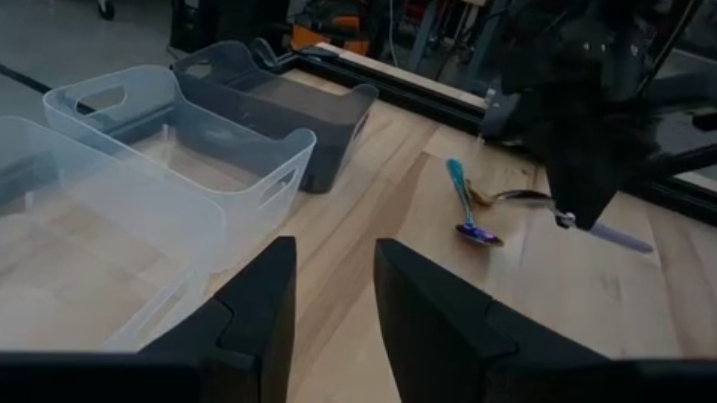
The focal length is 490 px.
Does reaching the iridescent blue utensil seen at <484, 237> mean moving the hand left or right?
right
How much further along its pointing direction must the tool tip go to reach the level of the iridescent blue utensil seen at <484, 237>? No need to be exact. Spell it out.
thirty-two centimetres
